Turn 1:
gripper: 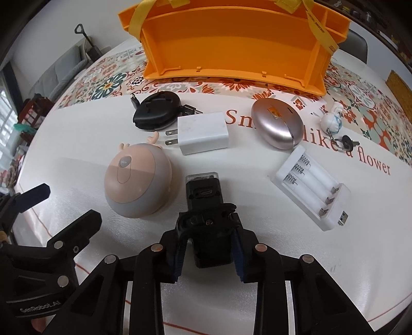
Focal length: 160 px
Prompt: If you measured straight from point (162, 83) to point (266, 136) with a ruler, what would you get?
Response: About 19.3 cm.

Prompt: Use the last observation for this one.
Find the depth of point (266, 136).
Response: About 14.0 cm.

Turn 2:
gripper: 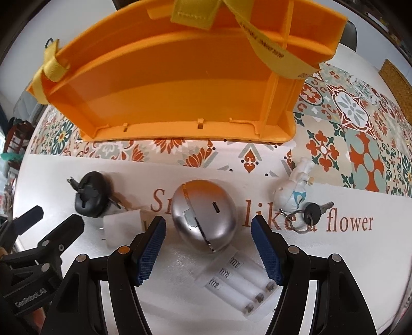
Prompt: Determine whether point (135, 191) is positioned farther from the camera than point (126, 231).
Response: Yes.

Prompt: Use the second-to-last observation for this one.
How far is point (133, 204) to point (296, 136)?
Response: About 15.5 cm.

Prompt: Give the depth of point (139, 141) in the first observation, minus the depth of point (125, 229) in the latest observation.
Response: 4.6 cm.

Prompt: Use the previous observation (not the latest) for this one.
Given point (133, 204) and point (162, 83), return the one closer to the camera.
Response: Point (133, 204).

